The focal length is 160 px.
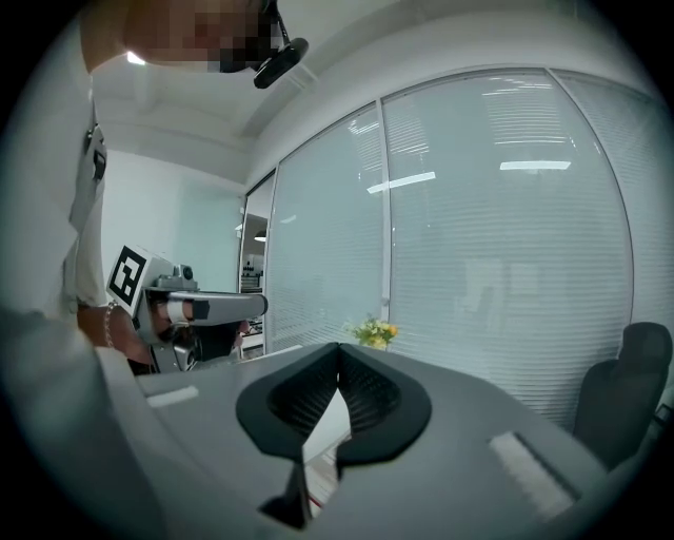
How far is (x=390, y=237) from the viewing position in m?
0.69

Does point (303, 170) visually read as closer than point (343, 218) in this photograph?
No

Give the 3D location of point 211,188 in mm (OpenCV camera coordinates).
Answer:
(-1767, -1046, 1728)

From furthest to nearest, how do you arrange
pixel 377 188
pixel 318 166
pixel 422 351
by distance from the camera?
pixel 318 166
pixel 377 188
pixel 422 351

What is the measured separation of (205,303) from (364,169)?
943 mm

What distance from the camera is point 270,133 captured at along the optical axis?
1.92 meters

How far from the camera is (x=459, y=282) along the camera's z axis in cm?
50.1

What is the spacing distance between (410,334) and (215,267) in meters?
2.31

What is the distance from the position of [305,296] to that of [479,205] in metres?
1.02

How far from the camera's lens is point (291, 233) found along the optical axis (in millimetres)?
1195

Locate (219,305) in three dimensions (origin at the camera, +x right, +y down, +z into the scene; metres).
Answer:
(-0.107, 0.037, 0.121)

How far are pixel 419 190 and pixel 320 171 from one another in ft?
2.46

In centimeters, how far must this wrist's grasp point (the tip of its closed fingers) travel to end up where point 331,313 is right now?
78.2

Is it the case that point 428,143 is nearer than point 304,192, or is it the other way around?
point 428,143

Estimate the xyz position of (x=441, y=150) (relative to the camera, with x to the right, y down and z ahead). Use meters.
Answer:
(0.468, -0.516, 0.556)

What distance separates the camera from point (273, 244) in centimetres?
136.8

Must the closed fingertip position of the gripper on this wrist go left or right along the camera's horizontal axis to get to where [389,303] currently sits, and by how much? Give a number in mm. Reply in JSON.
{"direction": "right", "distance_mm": 223}

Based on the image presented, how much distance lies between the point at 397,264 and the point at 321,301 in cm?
48.3

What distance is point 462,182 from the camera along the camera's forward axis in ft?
1.66

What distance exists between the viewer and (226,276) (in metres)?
1.94

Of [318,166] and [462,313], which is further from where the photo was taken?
[318,166]

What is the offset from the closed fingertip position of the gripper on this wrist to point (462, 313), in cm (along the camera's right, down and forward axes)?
(45.9, 12.9, 37.3)

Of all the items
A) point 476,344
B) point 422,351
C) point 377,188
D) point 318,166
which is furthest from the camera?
point 318,166

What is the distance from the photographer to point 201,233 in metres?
1.67

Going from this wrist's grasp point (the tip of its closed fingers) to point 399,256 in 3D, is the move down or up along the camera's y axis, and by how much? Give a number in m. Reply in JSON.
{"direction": "up", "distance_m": 0.083}

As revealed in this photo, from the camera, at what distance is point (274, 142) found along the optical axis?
172.2 cm

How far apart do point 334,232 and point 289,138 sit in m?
1.45
